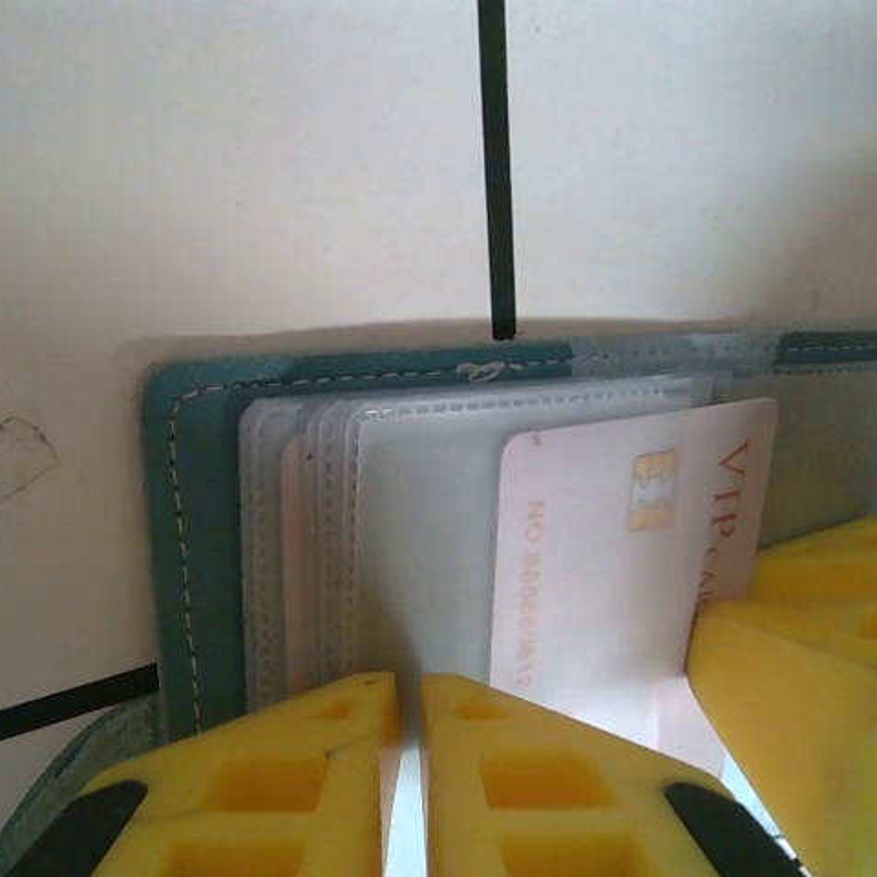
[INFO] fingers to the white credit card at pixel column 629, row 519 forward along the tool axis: 1.7 cm
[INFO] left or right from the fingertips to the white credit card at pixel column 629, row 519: Right
